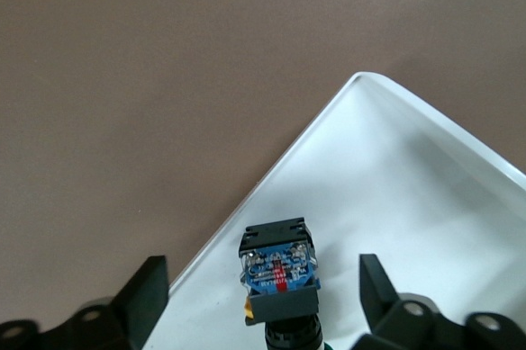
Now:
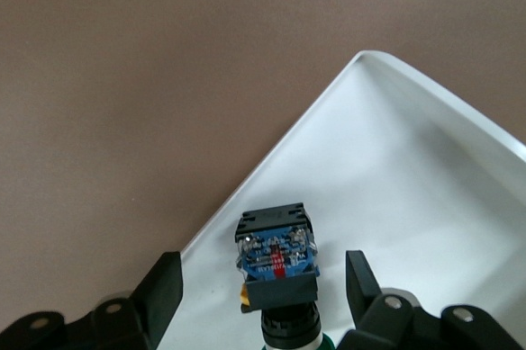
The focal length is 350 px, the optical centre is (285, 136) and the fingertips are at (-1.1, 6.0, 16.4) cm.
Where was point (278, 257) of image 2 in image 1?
[280, 272]
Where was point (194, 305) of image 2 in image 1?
[200, 316]
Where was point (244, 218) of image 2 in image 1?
[247, 233]
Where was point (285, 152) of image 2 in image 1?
[285, 169]
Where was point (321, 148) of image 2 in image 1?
[321, 164]
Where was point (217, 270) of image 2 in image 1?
[222, 282]
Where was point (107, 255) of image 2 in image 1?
[114, 264]
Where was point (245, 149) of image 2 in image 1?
[248, 161]
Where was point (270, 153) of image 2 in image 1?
[272, 170]
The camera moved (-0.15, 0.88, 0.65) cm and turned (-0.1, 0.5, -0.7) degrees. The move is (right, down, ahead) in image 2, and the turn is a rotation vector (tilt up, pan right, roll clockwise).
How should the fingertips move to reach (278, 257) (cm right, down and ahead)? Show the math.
Same point in image 1: (280, 272)
Lens distortion: small
With the camera's turn undone = (280, 272) rotated by (0.1, -0.5, 0.7) degrees = (275, 271)
Parallax in y = 271 - 257 = 14 px
Pixels from centre = 271 - 136 = 135 px
Depth = (focal length × move down - pixels from centre × move ahead) / parallax = (350 × 0.88 - 135 × 0.65) / 14 = (308 - 87.75) / 14 = 220.25 / 14 = 15.7 cm
Right of the camera = (x - centre x) × depth / focal length = (278 - 285) × 15.7 / 350 = -0.3 cm
Down from the camera = (y - centre y) × depth / focal length = (257 - 136) × 15.7 / 350 = 5.4 cm
Offset = (right, down, depth) - fingertips = (-0.3, 5.4, 15.7) - (-1.1, 6.0, 16.4) = (0.8, -0.6, -0.7) cm
If I closed now, would that point be between the fingertips? yes
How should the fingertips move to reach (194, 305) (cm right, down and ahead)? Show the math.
Same point in image 1: (200, 316)
Lens distortion: small
With the camera's turn undone = (200, 316) rotated by (0.1, -0.5, 0.7) degrees = (195, 315)
Parallax in y = 315 - 305 = 10 px
Pixels from centre = 315 - 136 = 179 px
Depth = (focal length × move down - pixels from centre × move ahead) / parallax = (350 × 0.88 - 179 × 0.65) / 10 = (308 - 116.35) / 10 = 191.65 / 10 = 19.2 cm
Right of the camera ≈ -5.1 cm
Down from the camera ≈ 9.4 cm
Offset = (right, down, depth) - fingertips = (-5.1, 9.4, 19.2) - (-1.1, 6.0, 16.4) = (-4.0, 3.4, 2.8) cm
If I closed now, would that point be between the fingertips? no
